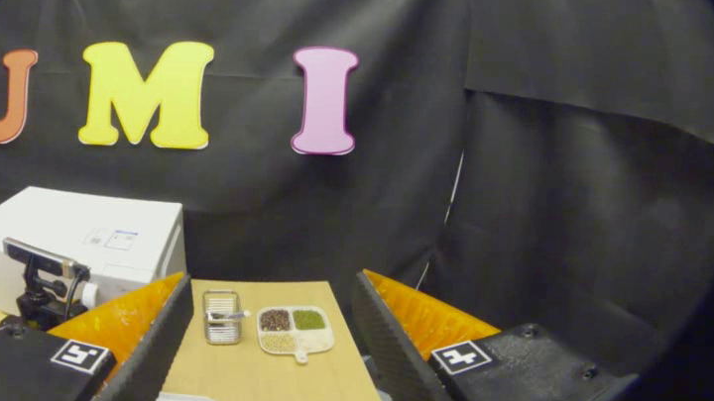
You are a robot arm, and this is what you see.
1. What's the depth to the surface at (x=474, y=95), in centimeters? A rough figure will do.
89 centimeters
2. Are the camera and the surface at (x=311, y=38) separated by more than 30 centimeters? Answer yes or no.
yes
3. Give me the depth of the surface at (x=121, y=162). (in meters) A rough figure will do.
0.64 meters
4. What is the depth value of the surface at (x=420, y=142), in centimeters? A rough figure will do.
92 centimeters
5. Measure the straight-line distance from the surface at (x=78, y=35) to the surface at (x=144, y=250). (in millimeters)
648 millimeters
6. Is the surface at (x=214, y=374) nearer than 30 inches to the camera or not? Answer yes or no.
yes
